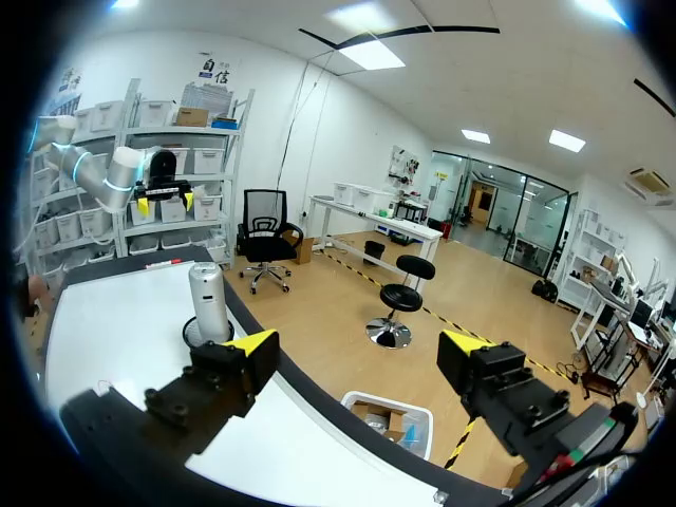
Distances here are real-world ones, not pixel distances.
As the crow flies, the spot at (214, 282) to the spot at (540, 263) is 6.64 m.
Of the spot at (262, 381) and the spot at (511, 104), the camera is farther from the spot at (511, 104).
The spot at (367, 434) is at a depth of 0.26 m.
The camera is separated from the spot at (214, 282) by 0.26 m.
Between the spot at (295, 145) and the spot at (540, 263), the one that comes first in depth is the spot at (295, 145).
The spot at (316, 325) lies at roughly 1.67 m from the camera.
